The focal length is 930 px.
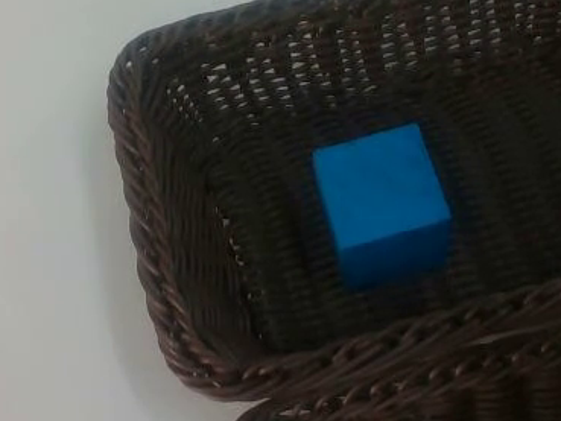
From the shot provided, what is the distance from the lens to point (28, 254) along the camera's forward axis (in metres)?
0.470

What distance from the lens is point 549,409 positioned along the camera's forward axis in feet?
1.258

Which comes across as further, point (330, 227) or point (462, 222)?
point (462, 222)

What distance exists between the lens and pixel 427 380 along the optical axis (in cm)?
36.4

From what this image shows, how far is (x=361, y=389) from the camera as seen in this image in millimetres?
363

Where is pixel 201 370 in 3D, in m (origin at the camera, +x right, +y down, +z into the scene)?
(-0.030, 0.062, 0.362)

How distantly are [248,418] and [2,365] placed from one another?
0.469 feet

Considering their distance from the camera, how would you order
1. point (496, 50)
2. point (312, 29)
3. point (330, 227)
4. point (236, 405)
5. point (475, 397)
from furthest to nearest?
point (496, 50) → point (312, 29) → point (236, 405) → point (330, 227) → point (475, 397)

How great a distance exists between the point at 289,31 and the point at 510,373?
0.643 ft

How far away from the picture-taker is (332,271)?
43.8cm

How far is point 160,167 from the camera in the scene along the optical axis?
42.1 centimetres

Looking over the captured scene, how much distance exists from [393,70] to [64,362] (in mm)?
217

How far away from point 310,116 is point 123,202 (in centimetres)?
10.5

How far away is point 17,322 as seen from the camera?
1.483 feet

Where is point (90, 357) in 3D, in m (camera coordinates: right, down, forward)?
(-0.088, 0.069, 0.440)

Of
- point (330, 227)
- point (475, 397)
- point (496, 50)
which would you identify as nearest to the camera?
point (475, 397)

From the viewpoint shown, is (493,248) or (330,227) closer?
(330,227)

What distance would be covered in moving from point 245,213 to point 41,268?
0.339ft

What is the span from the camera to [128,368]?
0.436m

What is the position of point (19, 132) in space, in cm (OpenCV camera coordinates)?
(-13.9, -4.1, 50.7)

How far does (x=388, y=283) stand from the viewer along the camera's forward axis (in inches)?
16.97

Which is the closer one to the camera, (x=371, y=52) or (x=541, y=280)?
(x=541, y=280)
